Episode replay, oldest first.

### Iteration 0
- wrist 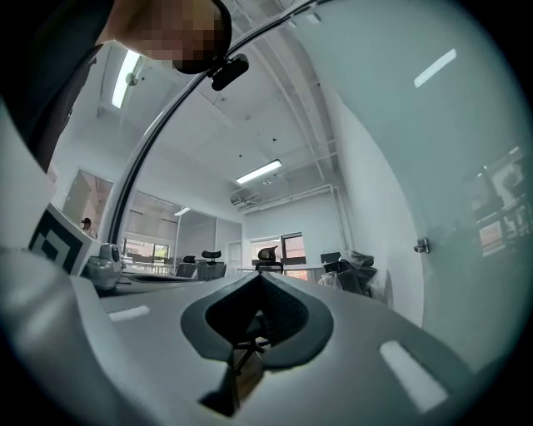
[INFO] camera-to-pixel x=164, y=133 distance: 2.3 metres
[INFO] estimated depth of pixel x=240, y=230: 4.9 metres
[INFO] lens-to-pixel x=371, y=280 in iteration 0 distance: 1.3 metres
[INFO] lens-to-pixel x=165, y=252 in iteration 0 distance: 2.6 metres

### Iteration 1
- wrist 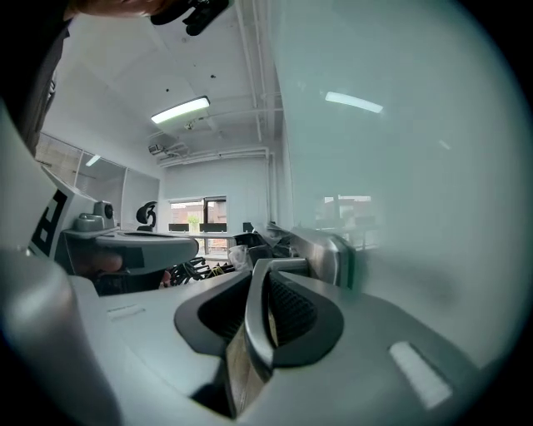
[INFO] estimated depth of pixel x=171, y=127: 2.6 metres
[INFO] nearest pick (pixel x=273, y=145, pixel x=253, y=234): Pixel x=253, y=234

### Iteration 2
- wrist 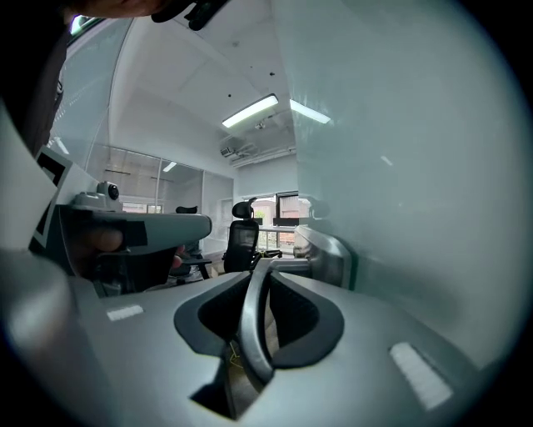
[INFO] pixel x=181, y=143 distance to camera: 2.8 metres
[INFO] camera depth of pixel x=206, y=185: 3.5 metres
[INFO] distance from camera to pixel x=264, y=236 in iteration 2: 3.8 metres
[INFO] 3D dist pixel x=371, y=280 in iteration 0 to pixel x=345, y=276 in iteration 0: 0.4 metres
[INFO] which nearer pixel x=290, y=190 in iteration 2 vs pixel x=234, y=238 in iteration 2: Pixel x=234, y=238 in iteration 2
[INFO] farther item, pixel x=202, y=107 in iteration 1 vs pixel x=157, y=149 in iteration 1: Pixel x=157, y=149 in iteration 1
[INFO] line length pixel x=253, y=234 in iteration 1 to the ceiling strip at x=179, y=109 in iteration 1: 2.4 metres
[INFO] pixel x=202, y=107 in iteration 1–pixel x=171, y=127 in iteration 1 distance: 1.9 metres
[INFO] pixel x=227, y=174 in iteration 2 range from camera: 4.2 metres
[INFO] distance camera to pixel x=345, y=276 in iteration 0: 1.4 metres
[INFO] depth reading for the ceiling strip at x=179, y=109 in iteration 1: 1.5 metres
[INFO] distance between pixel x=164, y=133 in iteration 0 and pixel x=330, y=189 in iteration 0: 4.7 metres
